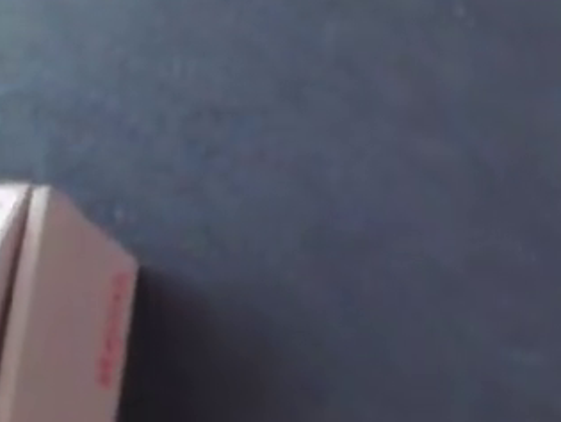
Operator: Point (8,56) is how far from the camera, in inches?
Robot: 17.8
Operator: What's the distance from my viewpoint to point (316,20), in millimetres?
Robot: 419
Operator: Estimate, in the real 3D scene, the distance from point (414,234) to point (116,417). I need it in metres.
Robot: 0.136
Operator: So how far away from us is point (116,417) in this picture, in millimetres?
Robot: 375
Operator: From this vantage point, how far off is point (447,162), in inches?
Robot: 15.1
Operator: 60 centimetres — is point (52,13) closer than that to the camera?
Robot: Yes
